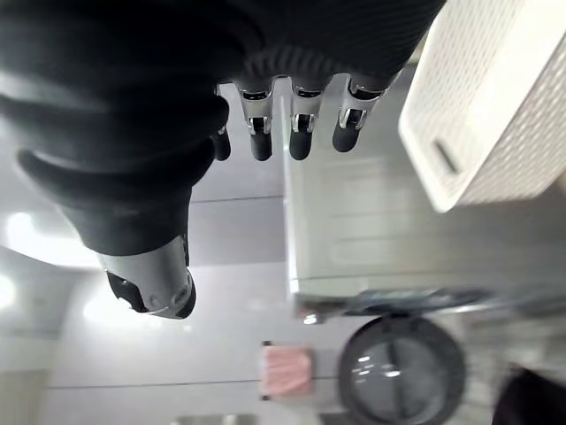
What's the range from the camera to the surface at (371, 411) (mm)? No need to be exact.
925 millimetres from the camera.

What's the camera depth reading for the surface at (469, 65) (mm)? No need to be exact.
438 millimetres from the camera.

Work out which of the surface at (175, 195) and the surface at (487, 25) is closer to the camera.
The surface at (175, 195) is the nearer one.

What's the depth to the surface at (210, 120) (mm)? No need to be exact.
That's 62 millimetres.

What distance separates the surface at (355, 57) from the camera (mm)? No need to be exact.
68 millimetres or so.

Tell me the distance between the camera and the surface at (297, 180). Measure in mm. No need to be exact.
The depth is 618 millimetres.

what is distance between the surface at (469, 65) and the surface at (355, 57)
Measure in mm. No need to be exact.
I'd say 522 millimetres.

